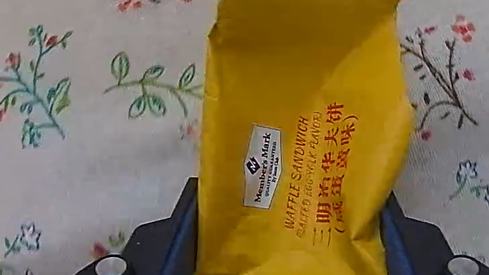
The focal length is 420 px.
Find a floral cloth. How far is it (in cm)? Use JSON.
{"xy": [12, 71], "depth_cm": 12.9}
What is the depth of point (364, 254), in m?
0.095
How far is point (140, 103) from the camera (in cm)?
12.8
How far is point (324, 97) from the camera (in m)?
0.113
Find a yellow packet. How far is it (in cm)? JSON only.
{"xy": [307, 105], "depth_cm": 11.3}
